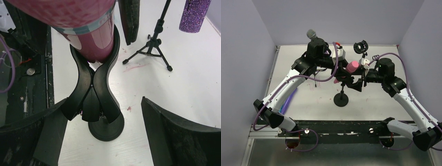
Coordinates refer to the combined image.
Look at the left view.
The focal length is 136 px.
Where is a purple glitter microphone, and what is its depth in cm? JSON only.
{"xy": [194, 15], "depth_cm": 23.0}
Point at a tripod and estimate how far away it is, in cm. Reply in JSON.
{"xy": [152, 45], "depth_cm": 45.6}
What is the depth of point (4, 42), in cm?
38.5
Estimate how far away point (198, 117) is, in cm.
42.5
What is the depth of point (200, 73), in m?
0.495
